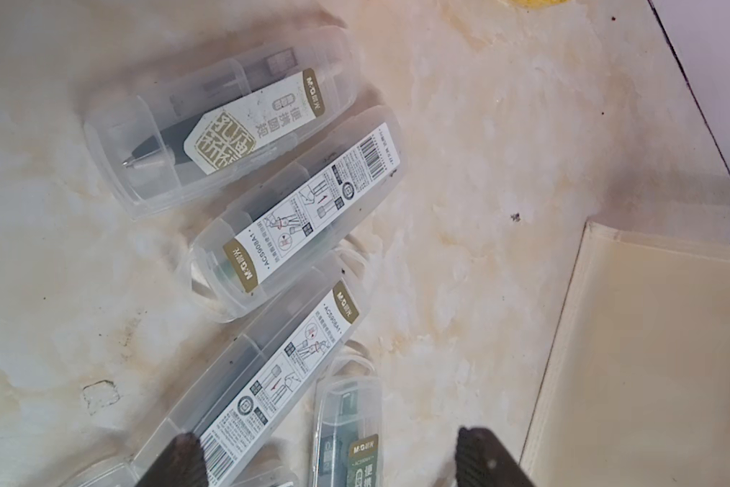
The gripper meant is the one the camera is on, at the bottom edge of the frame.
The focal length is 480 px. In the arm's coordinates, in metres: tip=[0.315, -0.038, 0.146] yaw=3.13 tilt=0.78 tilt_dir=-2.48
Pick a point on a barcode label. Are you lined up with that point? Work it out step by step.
Barcode label: at (375, 165)
Where the gripper would land if lowered straight down: (128, 319)
Offset right in the picture ≈ 0.121 m
Offset up in the picture ≈ 0.062 m
Picture right, in the arm's axes = (cos(yaw), sin(yaw)) = (cos(3.13), sin(3.13)) = (-1.000, 0.012)
Picture up, in the arm's axes = (-sin(yaw), cos(yaw)) = (-0.012, -1.000)
Move = offset right × picture right + offset up × picture up = 0.121 × (-1.000, 0.012) + 0.062 × (-0.012, -1.000) = (-0.122, -0.061) m
Target = tip + move = (0.315, -0.038) + (-0.122, -0.061) = (0.193, -0.099) m
Distance to move = √((-0.122)² + (-0.061)²) = 0.136 m
Lined up (within 0.02 m)? 0.136 ≥ 0.02, so no
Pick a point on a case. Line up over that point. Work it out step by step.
Case: at (193, 132)
Where the gripper would land if lowered straight down: (128, 319)
Offset right in the picture ≈ 0.020 m
Offset up in the picture ≈ 0.072 m
Picture right, in the arm's axes = (cos(yaw), sin(yaw)) = (cos(3.13), sin(3.13)) = (-1.000, 0.012)
Picture up, in the arm's axes = (-sin(yaw), cos(yaw)) = (-0.012, -1.000)
Move = offset right × picture right + offset up × picture up = 0.020 × (-1.000, 0.012) + 0.072 × (-0.012, -1.000) = (-0.021, -0.072) m
Target = tip + move = (0.315, -0.038) + (-0.021, -0.072) = (0.294, -0.110) m
Distance to move = √((-0.021)² + (-0.072)²) = 0.075 m
Lined up before the move (within 0.02 m)? 0.075 ≥ 0.02, so no
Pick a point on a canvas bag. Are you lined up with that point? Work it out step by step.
Canvas bag: at (668, 450)
Where the gripper would land if lowered straight down: (128, 319)
Offset right in the picture ≈ 0.337 m
Offset up in the picture ≈ -0.122 m
Picture right, in the arm's axes = (cos(yaw), sin(yaw)) = (cos(3.13), sin(3.13)) = (-1.000, 0.012)
Picture up, in the arm's axes = (-sin(yaw), cos(yaw)) = (-0.012, -1.000)
Move = offset right × picture right + offset up × picture up = 0.337 × (-1.000, 0.012) + (-0.122) × (-0.012, -1.000) = (-0.336, 0.126) m
Target = tip + move = (0.315, -0.038) + (-0.336, 0.126) = (-0.021, 0.088) m
Distance to move = √((-0.336)² + 0.126²) = 0.359 m
Lined up (within 0.02 m)? 0.359 ≥ 0.02, so no
